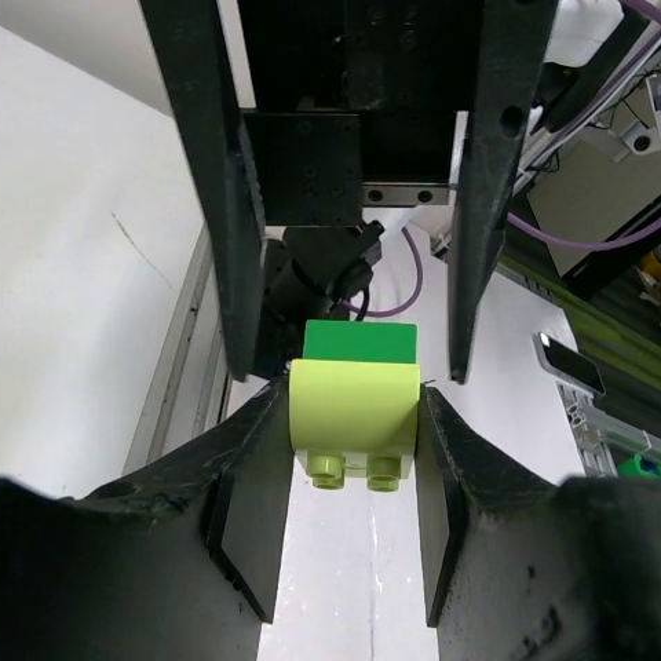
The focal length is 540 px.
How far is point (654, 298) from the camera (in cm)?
433.3
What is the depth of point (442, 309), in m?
0.777
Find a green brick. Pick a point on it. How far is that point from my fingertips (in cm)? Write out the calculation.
Where the fingertips would meet: at (353, 396), depth ~ 14.9 cm
Green brick: at (331, 340), depth ~ 14.5 cm
Forward = object depth - fingertip depth = 14.5 - 14.9 = -0.4 cm
Right of the fingertips ~ -0.6 cm
Down from the fingertips ~ -1.5 cm
Straight-line distance = sqrt(forward**2 + right**2 + down**2) = sqrt((-0.4)**2 + (-0.6)**2 + (-1.5)**2) = 1.7 cm
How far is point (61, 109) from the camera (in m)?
0.570
